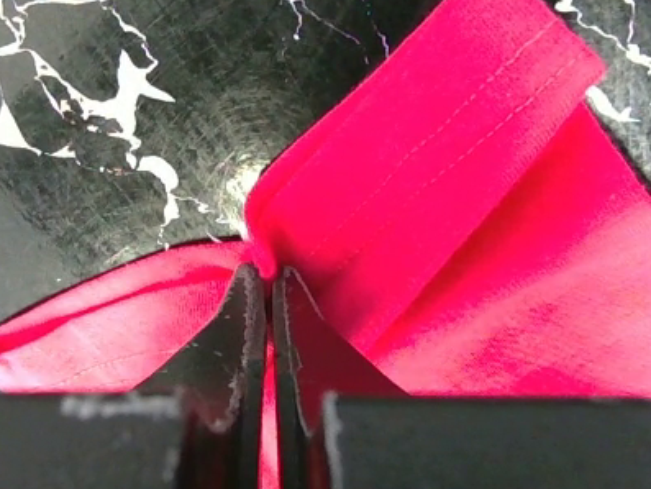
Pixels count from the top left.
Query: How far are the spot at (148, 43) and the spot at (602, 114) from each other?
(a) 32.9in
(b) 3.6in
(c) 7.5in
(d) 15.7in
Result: (b) 3.6in
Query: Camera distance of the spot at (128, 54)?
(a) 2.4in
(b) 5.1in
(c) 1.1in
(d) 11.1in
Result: (b) 5.1in
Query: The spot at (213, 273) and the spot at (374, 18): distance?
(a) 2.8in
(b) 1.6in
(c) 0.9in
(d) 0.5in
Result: (a) 2.8in
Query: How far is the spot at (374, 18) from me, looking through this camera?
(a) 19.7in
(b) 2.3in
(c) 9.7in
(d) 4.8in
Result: (d) 4.8in
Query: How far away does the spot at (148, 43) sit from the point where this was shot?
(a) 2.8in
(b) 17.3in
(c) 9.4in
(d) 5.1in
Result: (d) 5.1in
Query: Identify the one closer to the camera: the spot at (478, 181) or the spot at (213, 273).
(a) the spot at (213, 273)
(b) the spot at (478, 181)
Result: (b) the spot at (478, 181)
